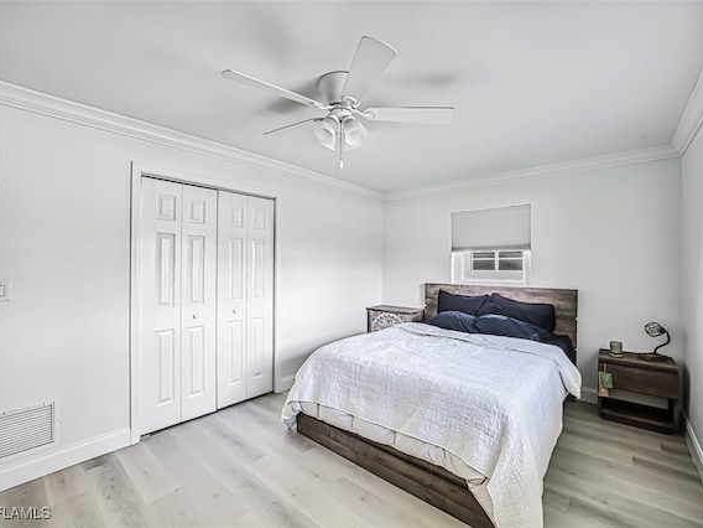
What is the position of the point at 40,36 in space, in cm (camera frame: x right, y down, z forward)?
(-148, -108, 169)

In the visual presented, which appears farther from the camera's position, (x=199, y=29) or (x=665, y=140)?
(x=665, y=140)

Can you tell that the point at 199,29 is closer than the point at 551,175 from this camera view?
Yes

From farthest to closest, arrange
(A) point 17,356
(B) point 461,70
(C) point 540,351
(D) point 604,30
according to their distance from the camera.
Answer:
(C) point 540,351 → (A) point 17,356 → (B) point 461,70 → (D) point 604,30

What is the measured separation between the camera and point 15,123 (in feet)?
7.27

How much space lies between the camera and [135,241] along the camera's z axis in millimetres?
2699

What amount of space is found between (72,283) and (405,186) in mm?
3606

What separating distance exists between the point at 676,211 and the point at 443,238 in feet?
7.37

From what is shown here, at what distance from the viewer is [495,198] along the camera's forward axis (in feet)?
13.2

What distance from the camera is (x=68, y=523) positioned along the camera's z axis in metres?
1.86

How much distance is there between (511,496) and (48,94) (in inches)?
137

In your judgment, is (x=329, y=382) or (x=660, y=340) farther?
(x=660, y=340)

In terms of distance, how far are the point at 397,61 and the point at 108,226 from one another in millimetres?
2285

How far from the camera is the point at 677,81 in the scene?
193 centimetres

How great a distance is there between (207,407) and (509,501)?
258cm

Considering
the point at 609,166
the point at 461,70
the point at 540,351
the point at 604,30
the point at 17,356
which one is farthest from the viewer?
the point at 609,166

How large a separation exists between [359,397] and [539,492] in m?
1.11

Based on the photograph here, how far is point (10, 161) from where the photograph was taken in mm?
2196

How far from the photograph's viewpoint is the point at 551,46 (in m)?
1.65

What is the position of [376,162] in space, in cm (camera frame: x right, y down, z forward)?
(27, -105, 360)

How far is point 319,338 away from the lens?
416 centimetres

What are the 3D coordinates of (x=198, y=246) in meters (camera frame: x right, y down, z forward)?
(-1.35, -0.16, 3.11)

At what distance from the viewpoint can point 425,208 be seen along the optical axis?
4.68 metres
